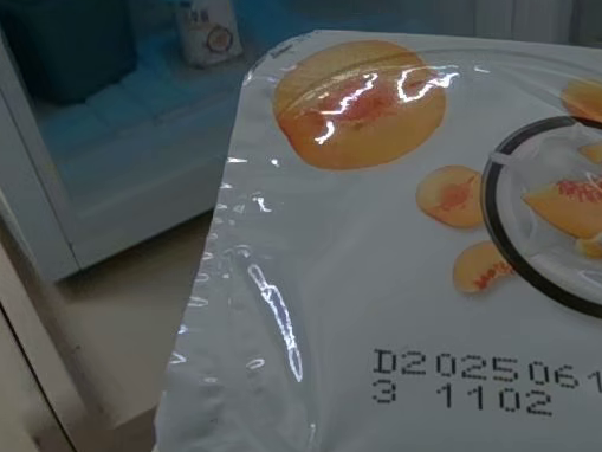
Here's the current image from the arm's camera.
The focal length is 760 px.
Question: So how far is the small carton @ <207, 21> from the surface at <253, 439> in centimeters?
Answer: around 52.2 cm

Question: Estimate the distance from the camera to the small carton @ <207, 21>. [centimeters]
Answer: around 57.2 cm

Question: What's the camera's distance to the surface at <170, 20> in centimeters?
Answer: around 64.4 cm

Question: Of the two, the surface at <133, 284> and the surface at <253, 439>, which is closest to the camera?
Answer: the surface at <253, 439>

Question: How much distance separates the camera from the surface at <118, 114> in centimeters?
Answer: around 56.6 cm

Question: Of the surface at <292, 84> and the surface at <257, 441>, which is a longer way from the camera?
Answer: the surface at <292, 84>

Question: I want to know how far the surface at <172, 137> is from the surface at <257, 441>. [centimeters]
Answer: around 46.9 cm

Question: how far away is the surface at <172, 137> from the camera in this shot
[centimeters]
Answer: around 53.6 cm

